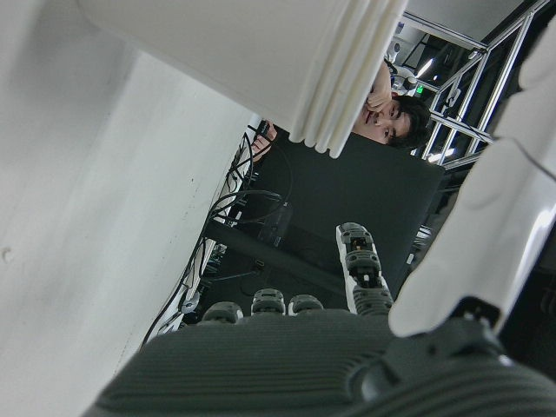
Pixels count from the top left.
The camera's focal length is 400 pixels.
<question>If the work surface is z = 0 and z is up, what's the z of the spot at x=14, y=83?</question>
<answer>It's 0.000 m up.</answer>
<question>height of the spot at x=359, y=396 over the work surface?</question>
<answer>It's 0.136 m up.</answer>
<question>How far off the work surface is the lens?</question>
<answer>The camera is at 0.111 m.</answer>
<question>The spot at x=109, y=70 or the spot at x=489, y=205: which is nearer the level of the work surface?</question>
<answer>The spot at x=109, y=70 is lower.</answer>
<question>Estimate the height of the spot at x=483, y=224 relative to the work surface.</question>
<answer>Its height is 0.145 m.</answer>
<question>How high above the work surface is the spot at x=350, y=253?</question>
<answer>Its height is 0.146 m.</answer>
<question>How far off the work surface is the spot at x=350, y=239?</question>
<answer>It's 0.144 m up.</answer>
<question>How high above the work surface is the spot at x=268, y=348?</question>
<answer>Its height is 0.118 m.</answer>
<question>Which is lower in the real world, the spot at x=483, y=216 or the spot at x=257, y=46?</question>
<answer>It's the spot at x=257, y=46.</answer>
